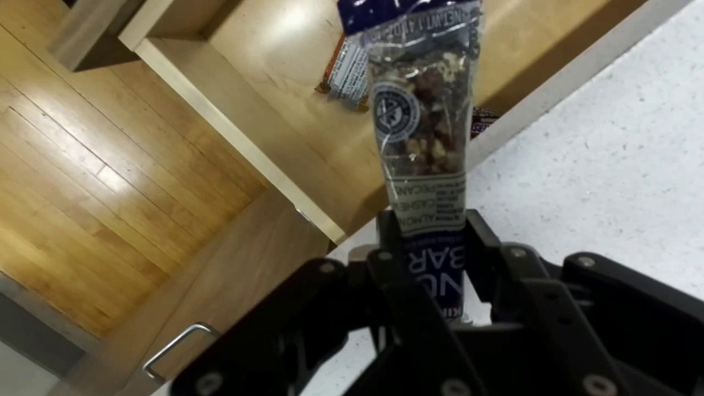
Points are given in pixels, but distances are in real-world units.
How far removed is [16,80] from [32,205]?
37.8 cm

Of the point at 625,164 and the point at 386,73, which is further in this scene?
the point at 625,164

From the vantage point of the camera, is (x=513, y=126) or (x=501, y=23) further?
(x=501, y=23)

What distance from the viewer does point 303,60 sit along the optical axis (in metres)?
0.346

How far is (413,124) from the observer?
0.134 meters

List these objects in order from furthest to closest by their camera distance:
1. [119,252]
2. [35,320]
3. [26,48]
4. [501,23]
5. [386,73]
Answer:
[35,320], [119,252], [26,48], [501,23], [386,73]

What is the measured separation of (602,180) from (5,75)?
4.609 feet

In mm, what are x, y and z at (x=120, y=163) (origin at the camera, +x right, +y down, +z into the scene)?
(-679, -87, 1160)

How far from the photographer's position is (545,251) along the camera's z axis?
236 millimetres

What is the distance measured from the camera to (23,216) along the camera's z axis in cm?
123.8

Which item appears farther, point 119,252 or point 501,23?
point 119,252

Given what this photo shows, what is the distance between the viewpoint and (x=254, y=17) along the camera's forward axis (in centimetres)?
33.4

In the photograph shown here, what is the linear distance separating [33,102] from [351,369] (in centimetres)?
126.3

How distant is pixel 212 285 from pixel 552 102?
608mm

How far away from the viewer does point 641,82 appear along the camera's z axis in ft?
0.644

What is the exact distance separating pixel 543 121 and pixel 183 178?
1129 millimetres

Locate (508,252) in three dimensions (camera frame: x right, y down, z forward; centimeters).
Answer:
(4.8, 1.8, 12.5)

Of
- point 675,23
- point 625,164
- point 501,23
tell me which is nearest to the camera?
point 675,23

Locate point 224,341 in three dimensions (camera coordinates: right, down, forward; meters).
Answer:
(-0.029, 0.033, 0.090)

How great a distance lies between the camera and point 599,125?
205mm

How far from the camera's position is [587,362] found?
0.242 feet

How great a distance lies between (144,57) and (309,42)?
132 mm

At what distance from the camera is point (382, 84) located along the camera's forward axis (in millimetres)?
131
